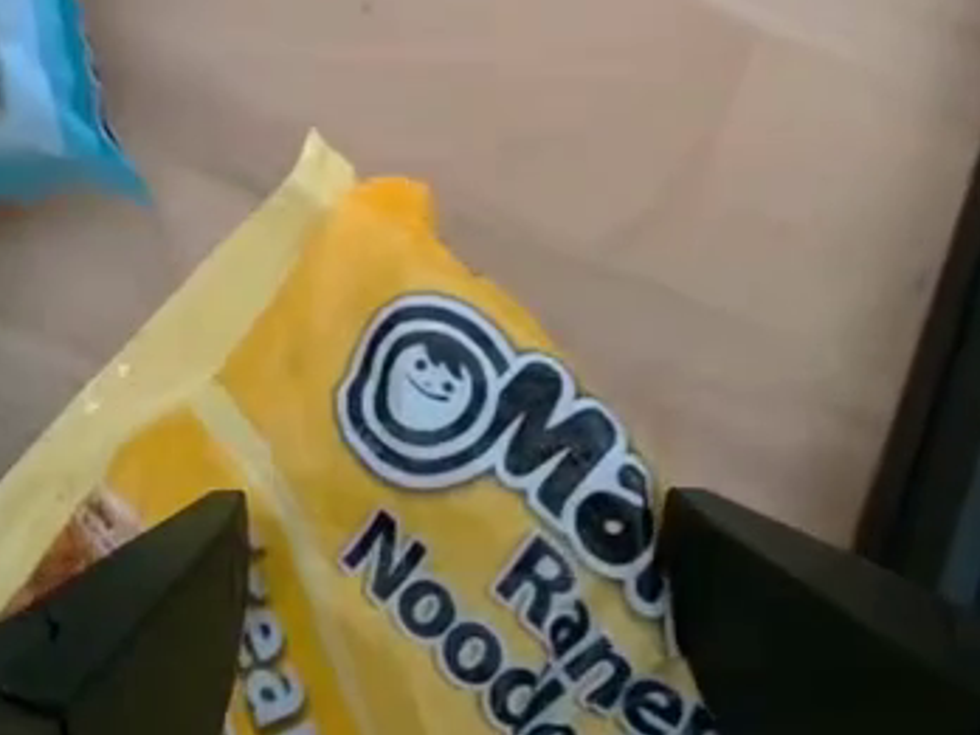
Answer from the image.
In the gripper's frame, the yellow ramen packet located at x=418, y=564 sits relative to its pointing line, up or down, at 0.002 m down.
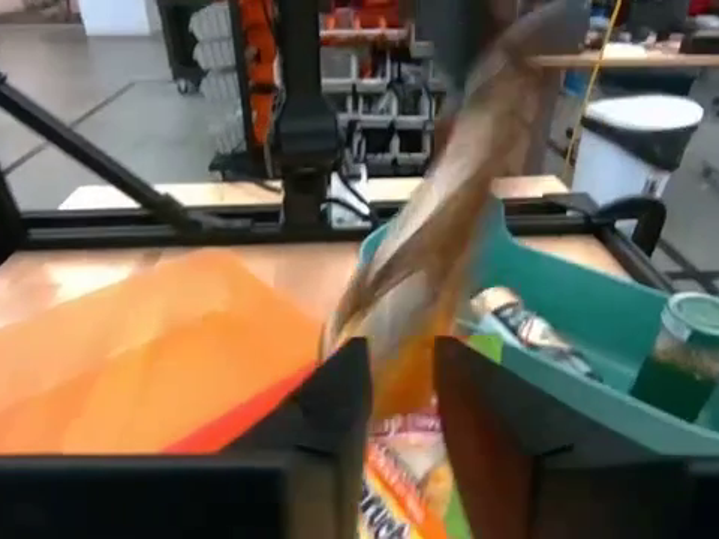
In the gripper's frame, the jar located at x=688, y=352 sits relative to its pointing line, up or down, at 0.100 m down.
